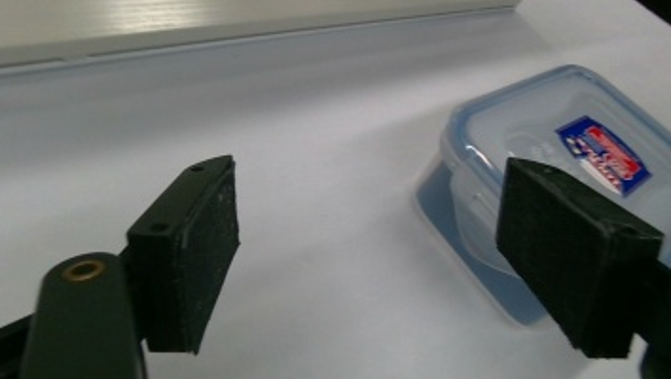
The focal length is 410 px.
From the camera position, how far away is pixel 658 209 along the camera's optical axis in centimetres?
17.4

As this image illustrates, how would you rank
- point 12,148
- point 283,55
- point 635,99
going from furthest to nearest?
point 635,99, point 283,55, point 12,148

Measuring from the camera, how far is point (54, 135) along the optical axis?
0.162 meters

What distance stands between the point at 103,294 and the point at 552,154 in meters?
0.171

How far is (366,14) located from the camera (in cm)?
27.0

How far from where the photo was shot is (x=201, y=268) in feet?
0.264

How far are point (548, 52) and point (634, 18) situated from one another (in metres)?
0.179

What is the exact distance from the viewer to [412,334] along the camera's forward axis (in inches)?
6.35

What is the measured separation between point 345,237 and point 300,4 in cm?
15.5

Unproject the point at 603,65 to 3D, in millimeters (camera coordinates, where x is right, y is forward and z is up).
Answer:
(225, 344, 104)

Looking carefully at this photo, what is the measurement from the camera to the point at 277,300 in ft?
0.501

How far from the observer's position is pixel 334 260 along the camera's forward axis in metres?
0.169

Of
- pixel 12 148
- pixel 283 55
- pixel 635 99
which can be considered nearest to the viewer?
pixel 12 148

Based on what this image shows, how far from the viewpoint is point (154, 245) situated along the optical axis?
6.9 centimetres

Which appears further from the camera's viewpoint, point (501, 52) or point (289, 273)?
point (501, 52)

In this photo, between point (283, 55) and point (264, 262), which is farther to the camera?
point (283, 55)

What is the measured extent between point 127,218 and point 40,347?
108 millimetres

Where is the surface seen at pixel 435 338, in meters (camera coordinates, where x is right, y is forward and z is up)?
(0.039, 0.163, -0.058)

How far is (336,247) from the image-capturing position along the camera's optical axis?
173 mm

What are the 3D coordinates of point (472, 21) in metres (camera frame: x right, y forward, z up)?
(0.109, 0.322, 0.133)

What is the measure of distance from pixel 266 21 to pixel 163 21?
56mm

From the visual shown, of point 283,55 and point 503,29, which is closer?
point 283,55

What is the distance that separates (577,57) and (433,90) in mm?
168
